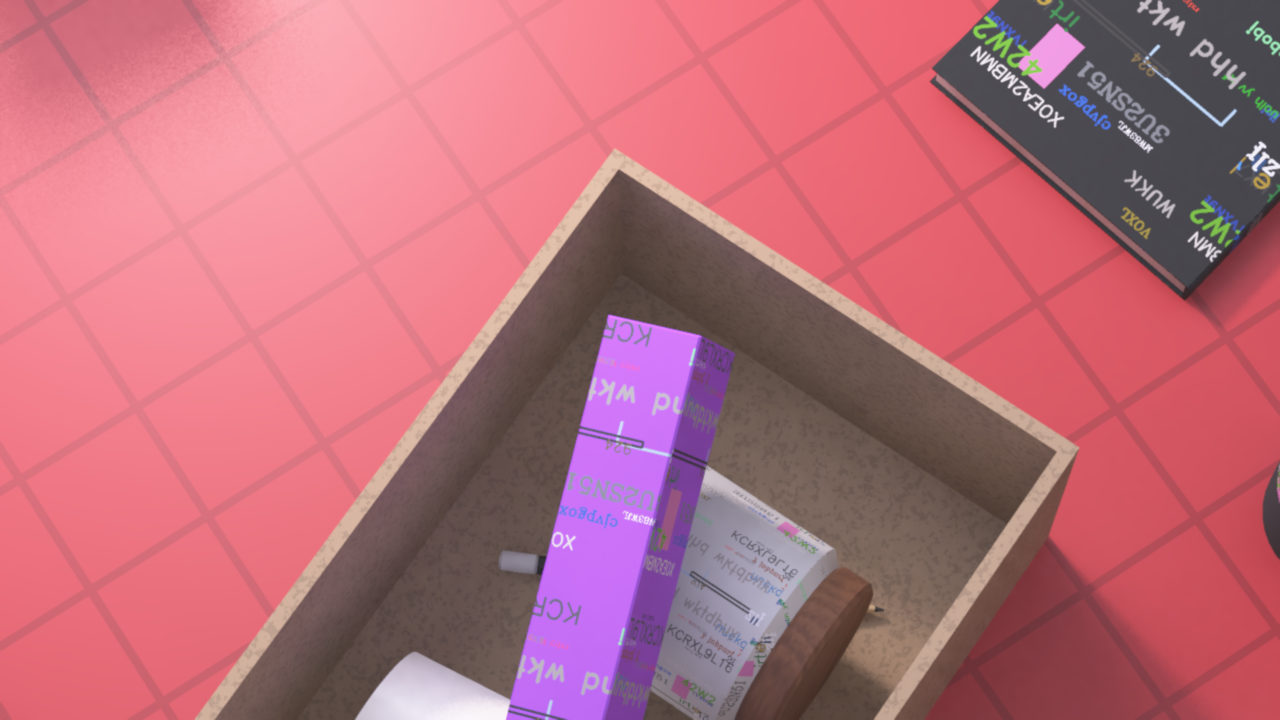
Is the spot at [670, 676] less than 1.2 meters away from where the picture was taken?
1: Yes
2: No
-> 2
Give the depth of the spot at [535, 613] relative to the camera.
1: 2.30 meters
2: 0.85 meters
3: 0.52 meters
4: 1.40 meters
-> 4
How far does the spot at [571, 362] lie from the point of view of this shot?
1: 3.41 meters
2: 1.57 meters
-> 2
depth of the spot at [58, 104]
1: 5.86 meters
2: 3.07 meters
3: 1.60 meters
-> 3
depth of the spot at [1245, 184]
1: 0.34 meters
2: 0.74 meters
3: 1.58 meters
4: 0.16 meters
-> 3
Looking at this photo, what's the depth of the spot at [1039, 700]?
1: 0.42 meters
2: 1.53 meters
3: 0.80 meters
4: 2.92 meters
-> 2
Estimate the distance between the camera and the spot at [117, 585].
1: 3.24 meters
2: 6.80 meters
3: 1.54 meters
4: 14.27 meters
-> 3
